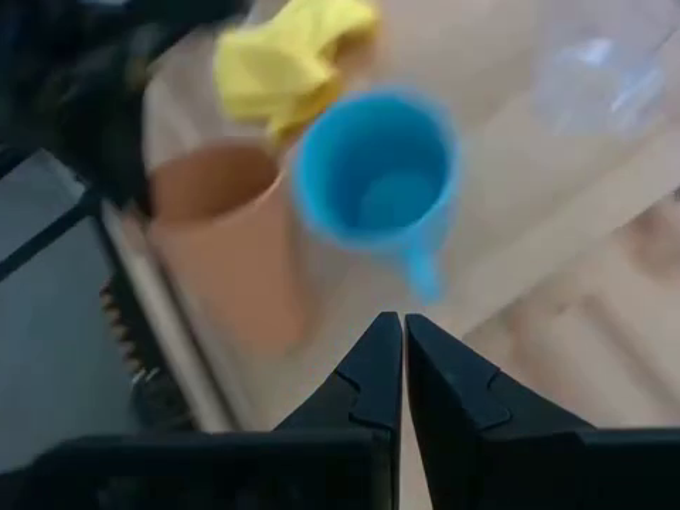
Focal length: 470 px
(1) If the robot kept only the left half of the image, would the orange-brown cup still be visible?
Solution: Yes
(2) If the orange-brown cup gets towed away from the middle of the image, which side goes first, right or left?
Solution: Left
